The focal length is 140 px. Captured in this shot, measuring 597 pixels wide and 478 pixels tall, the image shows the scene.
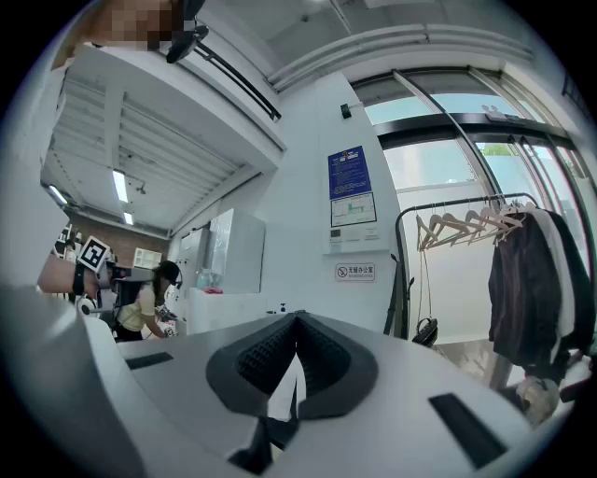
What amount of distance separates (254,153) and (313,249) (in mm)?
1192

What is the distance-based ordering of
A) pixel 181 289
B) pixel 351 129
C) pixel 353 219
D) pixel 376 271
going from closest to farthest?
pixel 376 271, pixel 353 219, pixel 351 129, pixel 181 289

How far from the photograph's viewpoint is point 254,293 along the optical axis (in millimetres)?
1095

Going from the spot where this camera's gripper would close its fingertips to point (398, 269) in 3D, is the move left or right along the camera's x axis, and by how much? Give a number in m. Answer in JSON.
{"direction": "right", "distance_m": 0.520}

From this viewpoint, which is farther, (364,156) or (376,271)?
(364,156)

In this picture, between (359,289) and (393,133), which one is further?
(393,133)

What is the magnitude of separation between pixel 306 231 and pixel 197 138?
178.1cm

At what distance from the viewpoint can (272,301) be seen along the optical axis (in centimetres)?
111.6

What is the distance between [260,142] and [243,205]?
2.595ft

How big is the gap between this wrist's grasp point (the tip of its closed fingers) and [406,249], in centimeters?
80.9

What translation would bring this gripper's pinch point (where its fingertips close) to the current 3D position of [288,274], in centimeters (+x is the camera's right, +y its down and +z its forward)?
(-7.1, 19.1, 98.8)

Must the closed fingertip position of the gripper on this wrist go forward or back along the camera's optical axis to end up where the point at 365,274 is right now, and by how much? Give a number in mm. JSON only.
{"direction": "forward", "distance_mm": 691}

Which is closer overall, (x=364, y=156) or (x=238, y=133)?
(x=364, y=156)

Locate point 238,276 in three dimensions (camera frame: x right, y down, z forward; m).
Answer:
(-0.476, 0.265, 1.044)

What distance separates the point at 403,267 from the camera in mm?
616

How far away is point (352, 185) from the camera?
36.77 inches

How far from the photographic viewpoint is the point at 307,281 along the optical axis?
994mm

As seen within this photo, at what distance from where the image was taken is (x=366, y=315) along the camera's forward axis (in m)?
0.734

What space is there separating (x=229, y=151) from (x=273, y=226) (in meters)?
1.284

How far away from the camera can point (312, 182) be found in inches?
46.47

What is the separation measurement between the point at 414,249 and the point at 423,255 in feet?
0.217

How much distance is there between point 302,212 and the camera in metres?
1.162

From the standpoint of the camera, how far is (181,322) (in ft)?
3.355

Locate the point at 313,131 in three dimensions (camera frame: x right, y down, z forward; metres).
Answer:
(0.177, -1.295, 1.359)

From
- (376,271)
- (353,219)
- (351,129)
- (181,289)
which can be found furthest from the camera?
(181,289)

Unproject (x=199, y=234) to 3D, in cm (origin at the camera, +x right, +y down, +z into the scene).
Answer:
(-99.2, -8.6, 122.8)

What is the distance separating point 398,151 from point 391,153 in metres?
0.087
